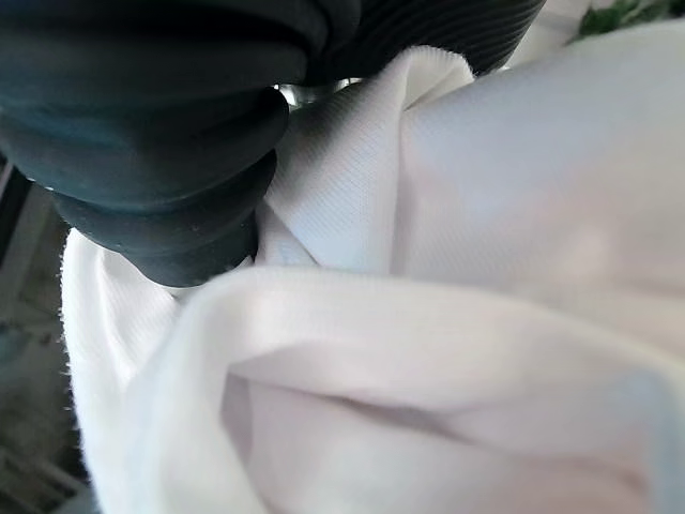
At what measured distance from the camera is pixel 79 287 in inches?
3.33

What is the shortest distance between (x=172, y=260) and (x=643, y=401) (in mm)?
99

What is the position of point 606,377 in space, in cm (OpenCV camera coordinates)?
(5.6, 2.1, 6.8)

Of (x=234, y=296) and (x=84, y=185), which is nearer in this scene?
(x=84, y=185)

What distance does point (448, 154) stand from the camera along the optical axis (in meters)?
0.068

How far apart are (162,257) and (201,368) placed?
25 mm

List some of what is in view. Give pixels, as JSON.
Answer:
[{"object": "white cloth", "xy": [482, 214]}]

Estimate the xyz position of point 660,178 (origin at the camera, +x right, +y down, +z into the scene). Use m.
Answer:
(0.068, -0.019, 0.069)

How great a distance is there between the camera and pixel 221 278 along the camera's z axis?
0.072 metres

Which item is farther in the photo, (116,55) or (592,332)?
(592,332)

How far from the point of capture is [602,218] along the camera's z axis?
0.235 feet

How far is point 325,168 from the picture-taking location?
6.7 centimetres

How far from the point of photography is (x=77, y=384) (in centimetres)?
8.4

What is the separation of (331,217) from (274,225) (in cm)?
1.4

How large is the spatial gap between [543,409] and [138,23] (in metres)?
0.091

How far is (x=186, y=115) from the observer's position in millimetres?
46

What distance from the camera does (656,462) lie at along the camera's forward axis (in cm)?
6.9
